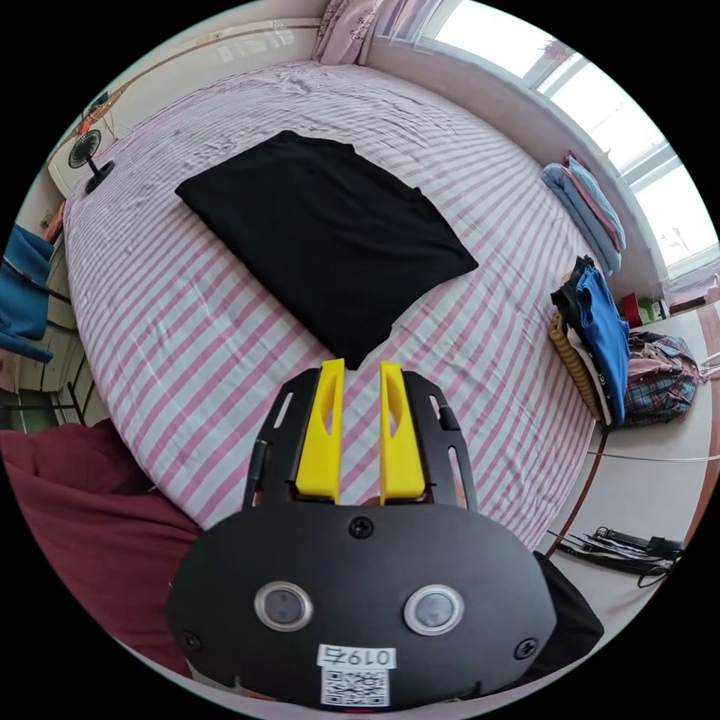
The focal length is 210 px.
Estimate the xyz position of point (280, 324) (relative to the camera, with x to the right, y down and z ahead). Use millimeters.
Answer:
(-118, -60, 283)

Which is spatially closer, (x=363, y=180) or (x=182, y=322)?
(x=182, y=322)

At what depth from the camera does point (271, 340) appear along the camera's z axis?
280 mm

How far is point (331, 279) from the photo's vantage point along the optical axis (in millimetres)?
293

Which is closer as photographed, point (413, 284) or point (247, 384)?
point (247, 384)

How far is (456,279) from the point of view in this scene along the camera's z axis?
0.35 m

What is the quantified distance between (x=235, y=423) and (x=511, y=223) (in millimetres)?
787

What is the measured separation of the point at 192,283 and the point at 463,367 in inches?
18.38

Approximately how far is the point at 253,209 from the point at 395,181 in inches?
11.58

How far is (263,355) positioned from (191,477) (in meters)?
0.23

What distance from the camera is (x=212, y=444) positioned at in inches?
9.78

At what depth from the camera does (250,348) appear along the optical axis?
0.901ft

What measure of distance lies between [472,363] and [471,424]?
0.10 m

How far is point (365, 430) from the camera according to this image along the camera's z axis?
0.945 ft

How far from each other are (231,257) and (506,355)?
514 millimetres

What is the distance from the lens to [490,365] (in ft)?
1.10

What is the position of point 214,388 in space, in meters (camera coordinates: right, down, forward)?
(-0.215, 0.032, 0.261)

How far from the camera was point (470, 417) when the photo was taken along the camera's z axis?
0.31 metres

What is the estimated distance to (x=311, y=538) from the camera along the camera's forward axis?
0.137ft

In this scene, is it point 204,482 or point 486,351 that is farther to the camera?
point 486,351

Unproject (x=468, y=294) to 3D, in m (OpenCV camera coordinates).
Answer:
(0.194, -0.133, 0.347)
